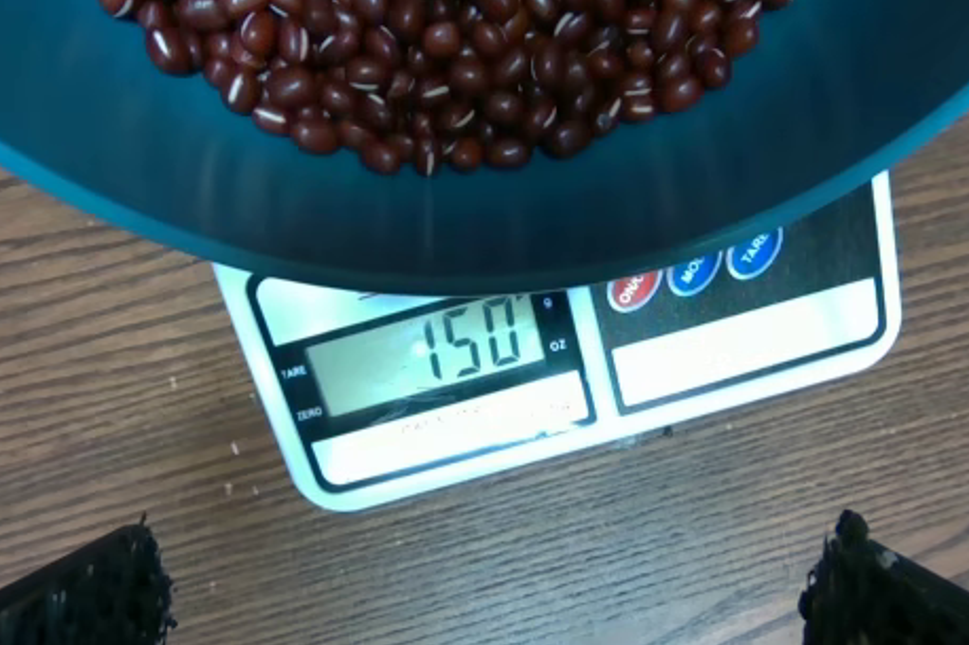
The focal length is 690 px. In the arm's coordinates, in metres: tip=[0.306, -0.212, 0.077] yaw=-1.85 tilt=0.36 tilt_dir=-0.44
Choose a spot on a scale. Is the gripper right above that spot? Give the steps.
Scale: at (428, 390)
Going straight down, the gripper lands at: (483, 437)
Offset right in the picture ~ -0.013 m
Offset up in the picture ~ 0.012 m
Picture right, in the arm's axes = (cos(yaw), sin(yaw)) = (cos(-1.85), sin(-1.85)) = (-0.276, -0.961)
Picture up, in the arm's axes = (-sin(yaw), cos(yaw)) = (0.961, -0.276)
Move = offset right * picture right + offset up * picture up = -0.013 * (-0.276, -0.961) + 0.012 * (0.961, -0.276) = (0.015, 0.009) m
Goal = tip + move = (0.306, -0.212) + (0.015, 0.009) = (0.321, -0.203) m
Distance to move = sqrt(0.015**2 + 0.009**2) = 0.017 m
Lined up (within 0.02 m)? 0.017 < 0.02, so yes
